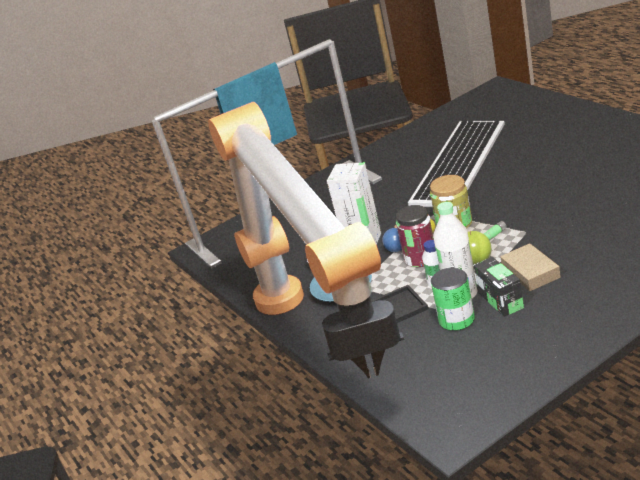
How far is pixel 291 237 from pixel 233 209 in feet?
6.939

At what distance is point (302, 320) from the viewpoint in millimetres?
1981

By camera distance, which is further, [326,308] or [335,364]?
[326,308]

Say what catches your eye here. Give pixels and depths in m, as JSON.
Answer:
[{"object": "jar", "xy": [413, 233], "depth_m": 1.992}]

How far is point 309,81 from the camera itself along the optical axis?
4.026 metres

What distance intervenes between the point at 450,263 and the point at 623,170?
2.020 ft

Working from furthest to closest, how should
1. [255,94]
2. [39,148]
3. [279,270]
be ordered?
[39,148]
[255,94]
[279,270]

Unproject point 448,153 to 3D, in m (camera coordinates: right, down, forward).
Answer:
(0.346, -0.233, 2.434)

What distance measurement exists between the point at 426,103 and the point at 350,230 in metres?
3.490

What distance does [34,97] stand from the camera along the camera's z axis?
5.416 m

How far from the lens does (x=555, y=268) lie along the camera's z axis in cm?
188.0

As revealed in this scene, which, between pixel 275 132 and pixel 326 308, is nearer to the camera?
pixel 326 308

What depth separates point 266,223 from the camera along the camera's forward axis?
1900 millimetres

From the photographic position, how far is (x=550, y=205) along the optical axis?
213.7cm

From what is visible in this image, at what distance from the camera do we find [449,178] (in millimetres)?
2118

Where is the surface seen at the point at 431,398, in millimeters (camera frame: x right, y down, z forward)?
(207, 295, 1683)

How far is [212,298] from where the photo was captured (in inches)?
147.96

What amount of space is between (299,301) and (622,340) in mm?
701
